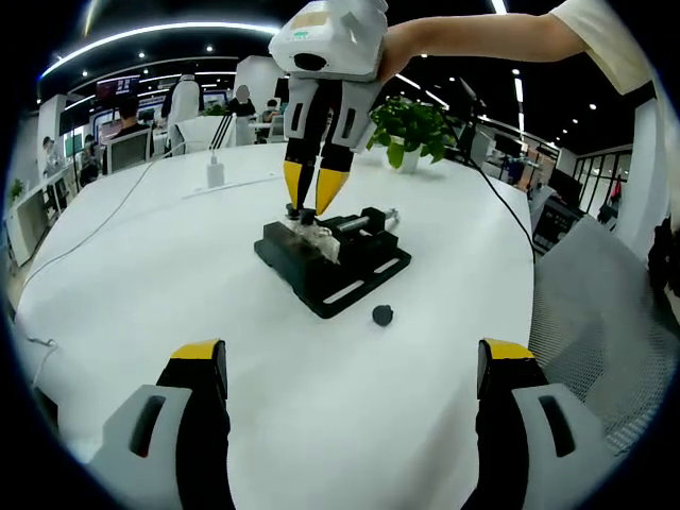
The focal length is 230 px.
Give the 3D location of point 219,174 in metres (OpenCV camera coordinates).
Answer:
(-0.270, -0.152, 0.401)

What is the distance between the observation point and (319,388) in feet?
0.43

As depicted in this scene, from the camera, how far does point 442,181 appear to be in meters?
0.80

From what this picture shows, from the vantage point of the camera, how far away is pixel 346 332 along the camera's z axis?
179mm

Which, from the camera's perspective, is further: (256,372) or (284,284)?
(284,284)

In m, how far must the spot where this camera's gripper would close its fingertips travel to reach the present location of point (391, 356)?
0.06

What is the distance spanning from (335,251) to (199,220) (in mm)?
242

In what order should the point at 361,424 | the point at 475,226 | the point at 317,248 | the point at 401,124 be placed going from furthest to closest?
the point at 401,124 → the point at 475,226 → the point at 317,248 → the point at 361,424

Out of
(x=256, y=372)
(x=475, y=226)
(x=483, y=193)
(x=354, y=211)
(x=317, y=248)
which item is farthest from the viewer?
(x=483, y=193)

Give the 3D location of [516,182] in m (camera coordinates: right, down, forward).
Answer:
(3.627, -1.383, 3.672)

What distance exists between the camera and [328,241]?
0.677ft

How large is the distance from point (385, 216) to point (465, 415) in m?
0.24

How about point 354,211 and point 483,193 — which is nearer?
point 354,211

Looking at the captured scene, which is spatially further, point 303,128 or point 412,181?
point 412,181

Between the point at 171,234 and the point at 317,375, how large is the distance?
11.05 inches

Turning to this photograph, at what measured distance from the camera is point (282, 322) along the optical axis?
0.578 feet

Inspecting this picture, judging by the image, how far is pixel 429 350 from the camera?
6.66 inches

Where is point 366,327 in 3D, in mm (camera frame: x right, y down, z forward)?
(16, 70, 185)

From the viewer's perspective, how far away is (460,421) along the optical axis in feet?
0.36

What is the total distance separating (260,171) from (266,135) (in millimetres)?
3183

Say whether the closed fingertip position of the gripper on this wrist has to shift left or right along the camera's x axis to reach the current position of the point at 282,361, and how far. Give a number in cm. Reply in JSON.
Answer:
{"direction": "left", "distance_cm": 5.1}

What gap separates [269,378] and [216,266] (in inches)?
5.69

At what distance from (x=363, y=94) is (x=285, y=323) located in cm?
19.9

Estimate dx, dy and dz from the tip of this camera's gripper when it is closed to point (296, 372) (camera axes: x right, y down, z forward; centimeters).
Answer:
(-4.0, 3.1, 2.4)

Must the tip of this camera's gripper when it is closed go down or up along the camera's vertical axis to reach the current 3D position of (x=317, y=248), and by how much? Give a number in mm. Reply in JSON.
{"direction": "up", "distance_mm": 57}

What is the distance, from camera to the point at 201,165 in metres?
0.59

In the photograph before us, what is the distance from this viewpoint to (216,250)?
0.24 m
